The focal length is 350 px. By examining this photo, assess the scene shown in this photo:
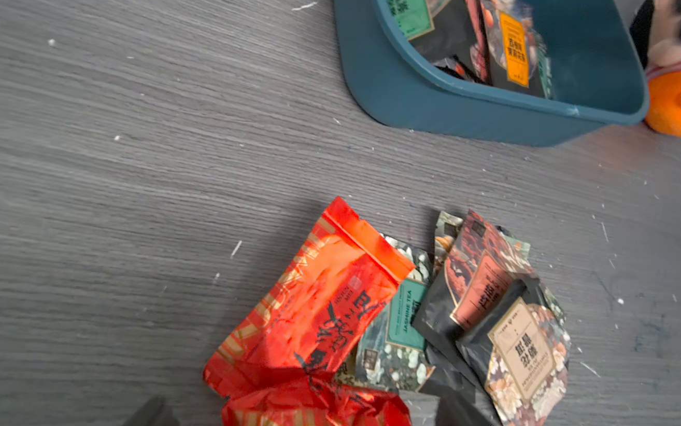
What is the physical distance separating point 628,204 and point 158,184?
41.6cm

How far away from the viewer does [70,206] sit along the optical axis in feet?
0.481

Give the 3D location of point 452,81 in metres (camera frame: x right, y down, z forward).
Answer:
(0.057, -0.064, 0.193)

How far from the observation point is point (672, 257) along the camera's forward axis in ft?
1.234

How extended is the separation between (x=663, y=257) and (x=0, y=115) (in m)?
0.517

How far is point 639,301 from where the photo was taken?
0.331 metres

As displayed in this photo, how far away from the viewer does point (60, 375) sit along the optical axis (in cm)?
12.8

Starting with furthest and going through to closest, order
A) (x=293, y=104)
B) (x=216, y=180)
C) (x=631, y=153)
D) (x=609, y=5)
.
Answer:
(x=631, y=153), (x=609, y=5), (x=293, y=104), (x=216, y=180)

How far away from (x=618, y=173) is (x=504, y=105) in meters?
0.233

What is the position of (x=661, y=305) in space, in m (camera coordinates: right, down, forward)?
(0.279, 0.077, 0.344)

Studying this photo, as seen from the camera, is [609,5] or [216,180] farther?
[609,5]

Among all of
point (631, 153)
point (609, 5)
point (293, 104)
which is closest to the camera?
point (293, 104)

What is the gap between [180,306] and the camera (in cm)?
15.7

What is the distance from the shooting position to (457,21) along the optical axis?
226 millimetres

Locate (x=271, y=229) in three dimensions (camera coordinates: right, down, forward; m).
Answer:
(-0.039, 0.008, 0.191)

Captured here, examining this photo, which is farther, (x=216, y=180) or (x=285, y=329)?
(x=216, y=180)

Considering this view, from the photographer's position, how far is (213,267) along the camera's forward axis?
0.557 ft

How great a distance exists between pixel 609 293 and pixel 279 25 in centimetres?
32.5

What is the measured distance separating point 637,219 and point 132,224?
1.421ft

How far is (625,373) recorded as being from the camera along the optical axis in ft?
0.962

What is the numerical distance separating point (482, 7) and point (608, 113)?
0.358ft

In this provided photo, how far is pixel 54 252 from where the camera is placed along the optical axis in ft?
0.456
